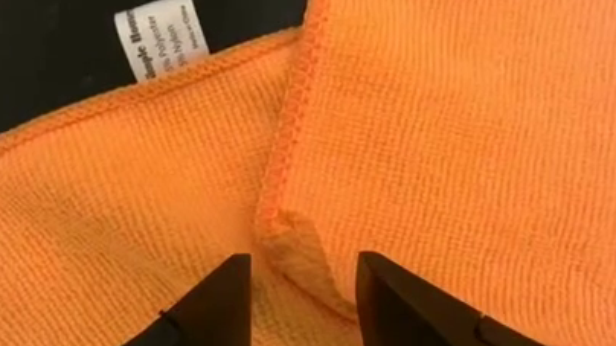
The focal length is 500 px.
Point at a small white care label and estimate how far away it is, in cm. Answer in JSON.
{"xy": [156, 40], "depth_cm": 13.0}
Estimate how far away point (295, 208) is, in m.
0.12
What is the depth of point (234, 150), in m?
0.12
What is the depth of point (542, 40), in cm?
12.8
